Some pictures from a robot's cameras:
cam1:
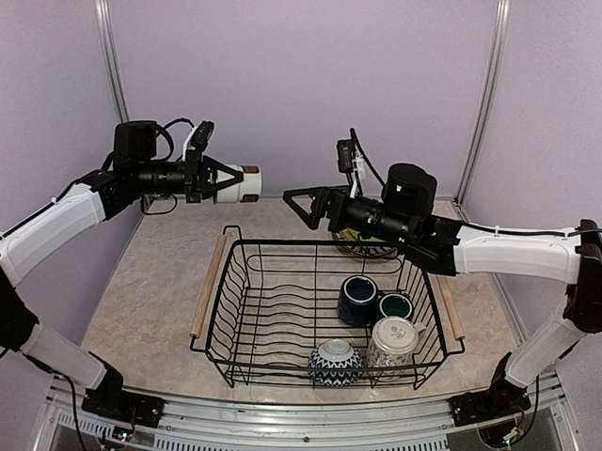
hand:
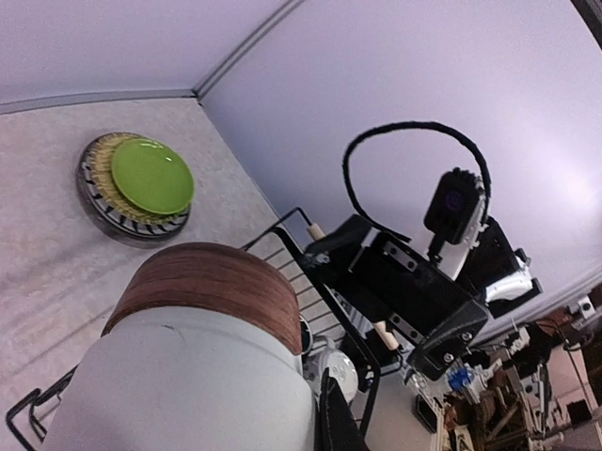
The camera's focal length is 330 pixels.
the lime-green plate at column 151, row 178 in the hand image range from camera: 0.489 m.
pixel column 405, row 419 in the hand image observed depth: 0.787 m.
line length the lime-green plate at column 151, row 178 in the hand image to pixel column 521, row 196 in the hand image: 0.776 m.
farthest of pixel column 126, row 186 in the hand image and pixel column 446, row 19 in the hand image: Pixel column 446, row 19 in the hand image.
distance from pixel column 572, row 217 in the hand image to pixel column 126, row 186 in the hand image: 0.939 m.
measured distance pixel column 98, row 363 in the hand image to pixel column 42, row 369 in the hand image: 0.344 m.
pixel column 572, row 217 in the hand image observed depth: 0.624 m.
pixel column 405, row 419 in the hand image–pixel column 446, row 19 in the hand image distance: 1.023 m.
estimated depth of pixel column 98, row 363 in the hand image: 0.058 m.
